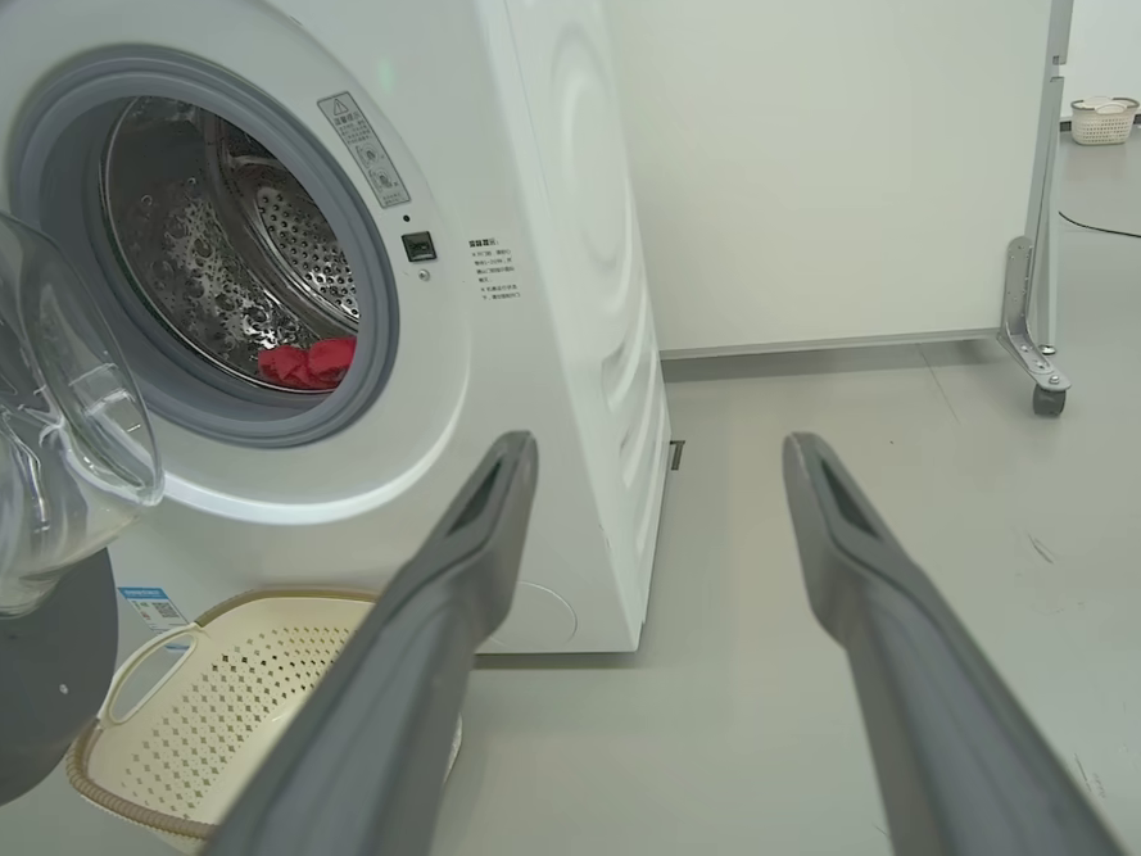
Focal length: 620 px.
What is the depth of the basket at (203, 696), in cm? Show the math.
Physical size ≈ 23.6 cm
Endpoints: (118, 817), (278, 591)
Size in pixels = √((278 − 118)² + (817 − 591)²) = 277 px
Distance from the camera = focal length × physical size / size in pixels = 620 × 23.6 / 277 = 52.8 cm
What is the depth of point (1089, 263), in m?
1.380
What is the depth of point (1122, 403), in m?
0.927
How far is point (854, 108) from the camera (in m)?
0.862
